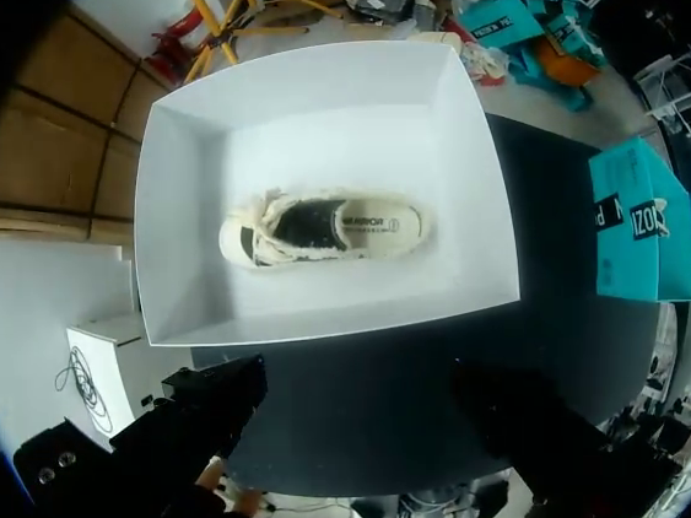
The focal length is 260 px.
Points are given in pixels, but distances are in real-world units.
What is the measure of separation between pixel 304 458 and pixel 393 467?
15.2cm

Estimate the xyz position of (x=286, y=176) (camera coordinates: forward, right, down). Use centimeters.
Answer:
(34.7, -8.3, -11.7)

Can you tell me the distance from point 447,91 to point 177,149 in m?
0.368

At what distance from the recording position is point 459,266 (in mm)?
329

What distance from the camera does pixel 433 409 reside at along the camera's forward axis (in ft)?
1.096

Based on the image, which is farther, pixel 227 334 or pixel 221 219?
pixel 221 219

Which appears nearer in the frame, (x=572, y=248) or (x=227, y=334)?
(x=227, y=334)

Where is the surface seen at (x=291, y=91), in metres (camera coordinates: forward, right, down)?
(0.287, -0.074, -0.222)

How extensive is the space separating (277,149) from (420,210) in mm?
221

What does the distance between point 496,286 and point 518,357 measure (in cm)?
20.6

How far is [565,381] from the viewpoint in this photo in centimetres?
32.5

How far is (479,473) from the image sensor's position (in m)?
0.324

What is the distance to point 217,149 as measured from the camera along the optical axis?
13.86 inches

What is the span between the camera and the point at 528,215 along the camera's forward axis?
33.8cm

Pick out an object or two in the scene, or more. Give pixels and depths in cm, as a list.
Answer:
- cream shoe (324, 225): 26.5 cm

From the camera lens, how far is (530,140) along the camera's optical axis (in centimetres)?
34.2

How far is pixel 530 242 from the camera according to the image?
33.7 centimetres

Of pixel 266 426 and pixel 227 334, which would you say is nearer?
pixel 227 334
